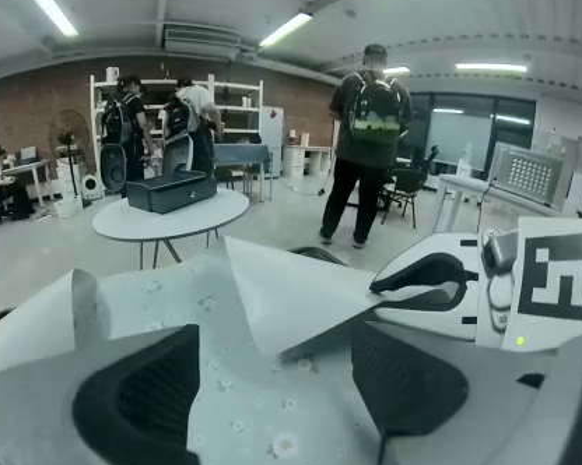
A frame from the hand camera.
Comparing how far the spot at (284, 207) and the spot at (140, 229) are from the camera, the nearer is the spot at (140, 229).
The actual distance between the spot at (116, 113) and the spot at (322, 256) is close to 224.0cm.
The camera is separated from the spot at (91, 306) by 22.1cm.
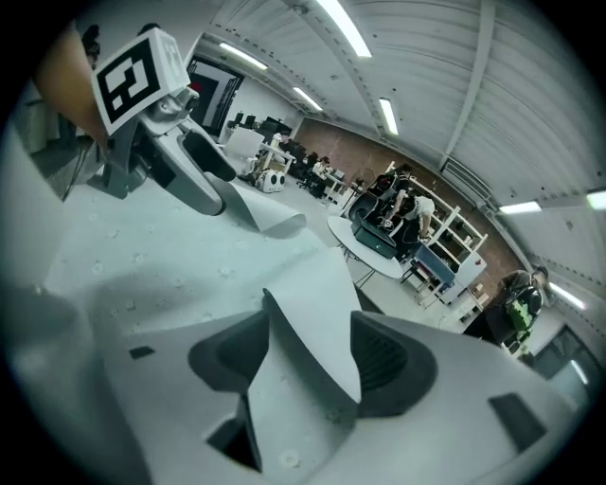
Comparing how far the spot at (243, 183) and the spot at (257, 114) are from the camera, the nearer is the spot at (243, 183).
The actual distance between the spot at (267, 260) and the spot at (298, 121) is close to 690.4cm.
The camera is separated from the spot at (417, 128) by 225.1cm.
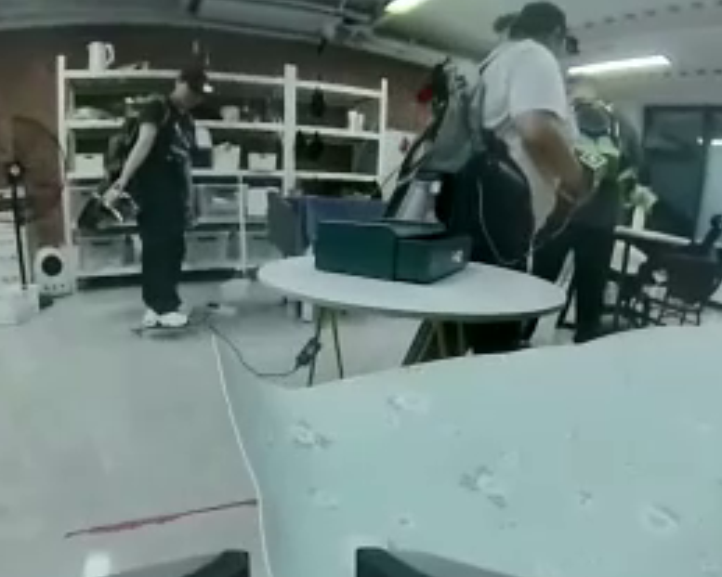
Comparing how far the spot at (489, 6) and the spot at (202, 480) are from the camera, the nearer is the spot at (202, 480).
The actual distance between the spot at (246, 266) and the spot at (439, 277) is close to 321.0cm.
The camera is separated from the spot at (20, 480) by 95.2cm.
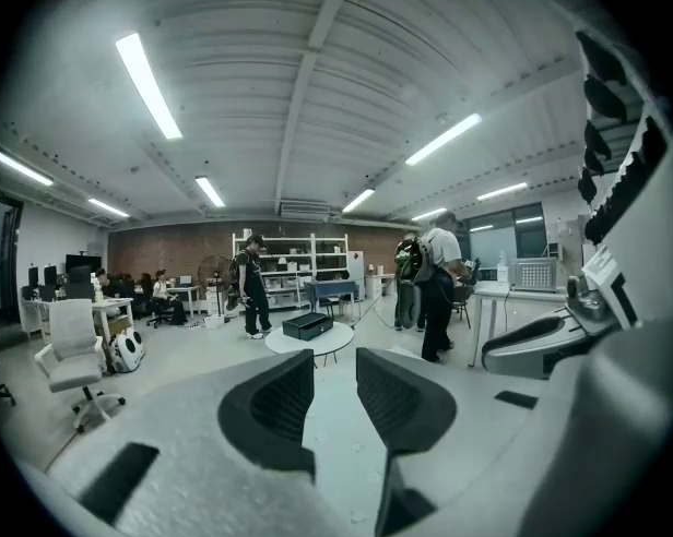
Comparing how far the spot at (437, 187) and the spot at (349, 157) are from the camera, the nearer is the spot at (349, 157).
The actual distance between the spot at (303, 167) and the spot at (385, 175) is close to 156.7cm.
The camera is separated from the spot at (385, 175) by 291.0cm.
